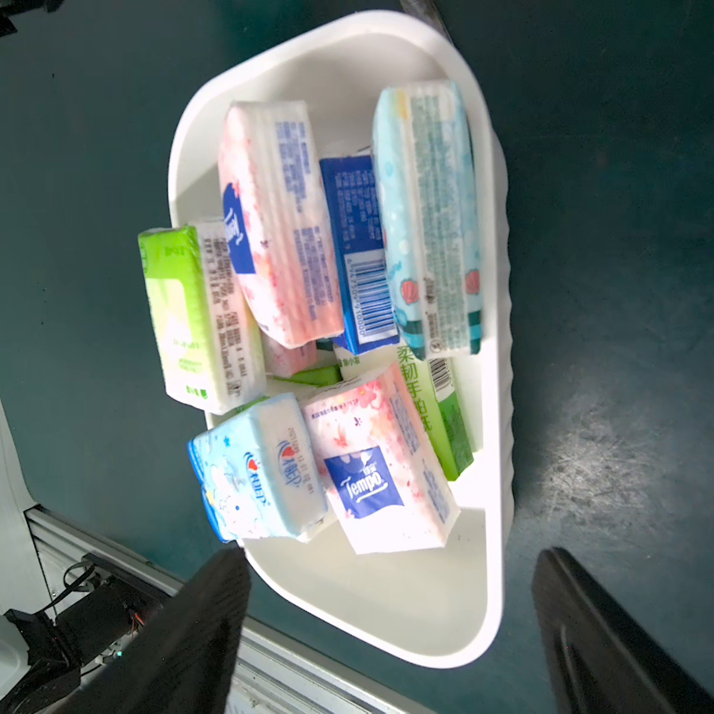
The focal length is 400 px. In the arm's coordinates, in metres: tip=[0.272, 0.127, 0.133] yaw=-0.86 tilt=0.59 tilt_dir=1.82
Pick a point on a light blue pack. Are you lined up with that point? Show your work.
Light blue pack: pixel (423, 144)
Going straight down, the gripper lands at: (482, 466)
Error right in the picture ≈ -0.017 m
Error up in the picture ≈ 0.100 m
Picture right, in the arm's axes = (cos(yaw), sin(yaw)) = (cos(-0.86), sin(-0.86)) = (0.652, -0.758)
Picture up, in the arm's axes = (-sin(yaw), cos(yaw)) = (0.758, 0.652)
Move = error right × picture right + error up × picture up = -0.017 × (0.652, -0.758) + 0.100 × (0.758, 0.652) = (0.065, 0.078) m
Target = tip + move = (0.272, 0.127) + (0.065, 0.078) = (0.337, 0.205) m
Length of the move = √(0.065² + 0.078²) = 0.102 m
Lined up (within 0.02 m)? 0.102 ≥ 0.02, so no
